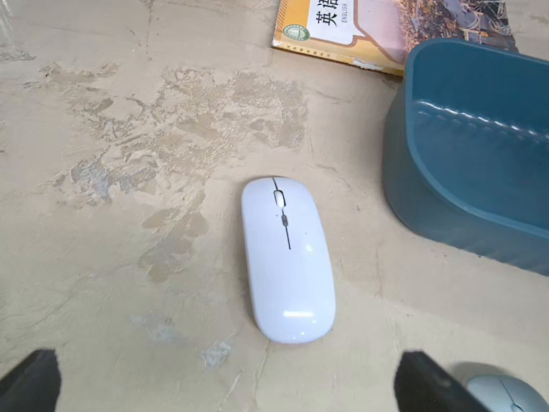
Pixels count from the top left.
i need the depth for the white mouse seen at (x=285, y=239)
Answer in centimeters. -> 23.6
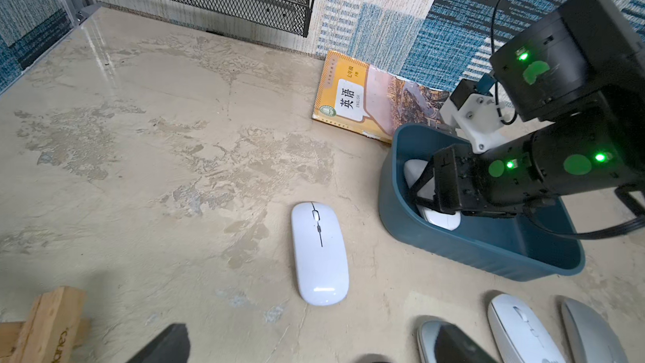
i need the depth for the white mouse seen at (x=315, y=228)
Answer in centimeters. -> 28.4
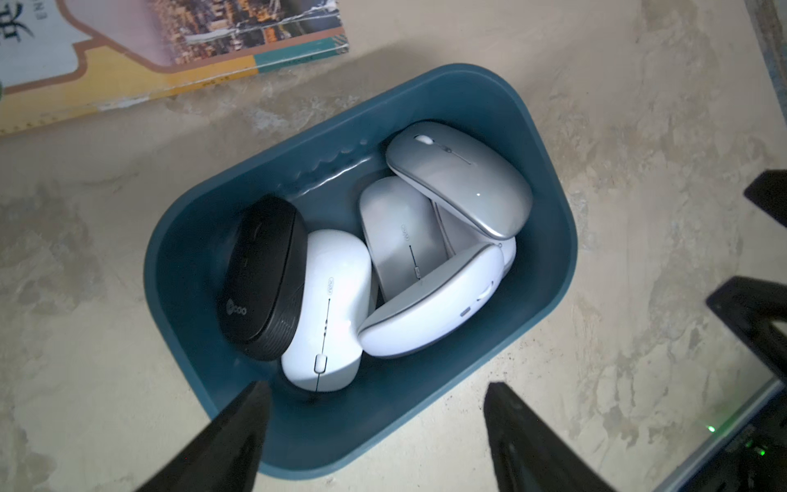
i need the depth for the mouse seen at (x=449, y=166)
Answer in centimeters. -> 18.4
